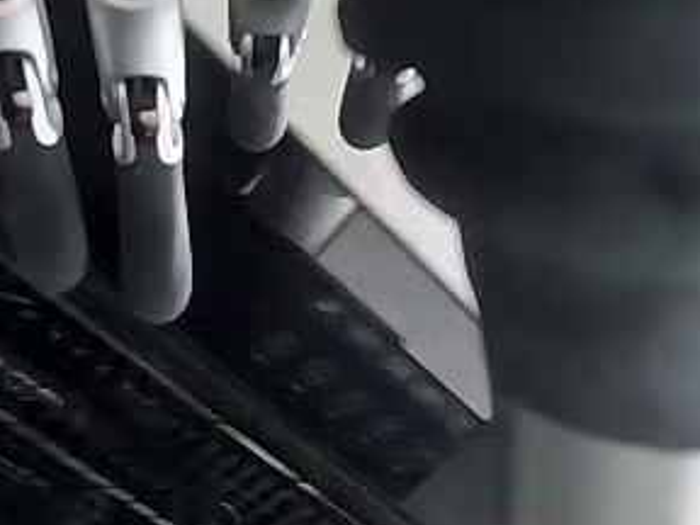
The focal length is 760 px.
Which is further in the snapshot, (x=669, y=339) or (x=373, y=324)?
(x=373, y=324)

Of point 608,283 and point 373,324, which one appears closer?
point 608,283

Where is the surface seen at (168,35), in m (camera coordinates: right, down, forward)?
(-0.032, -0.040, 0.132)

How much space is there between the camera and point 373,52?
6.8 centimetres

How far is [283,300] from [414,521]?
18.7cm

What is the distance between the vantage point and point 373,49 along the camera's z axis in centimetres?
6.8

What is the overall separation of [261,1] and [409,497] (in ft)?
1.209

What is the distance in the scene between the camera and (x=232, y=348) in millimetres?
376

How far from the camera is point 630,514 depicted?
0.068 m

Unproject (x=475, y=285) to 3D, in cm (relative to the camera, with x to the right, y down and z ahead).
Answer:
(1.1, 0.2, 6.9)

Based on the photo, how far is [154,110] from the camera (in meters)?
0.141

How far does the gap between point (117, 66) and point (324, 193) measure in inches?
7.51

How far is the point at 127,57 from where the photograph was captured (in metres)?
0.130

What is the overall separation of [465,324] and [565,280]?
0.310 m

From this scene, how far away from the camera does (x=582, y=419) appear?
65 millimetres

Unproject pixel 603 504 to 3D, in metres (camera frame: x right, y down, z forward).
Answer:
(0.022, 0.021, 0.068)

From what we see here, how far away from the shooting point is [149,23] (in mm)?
125

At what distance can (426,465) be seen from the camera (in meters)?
0.430

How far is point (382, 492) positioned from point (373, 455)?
1.24 inches
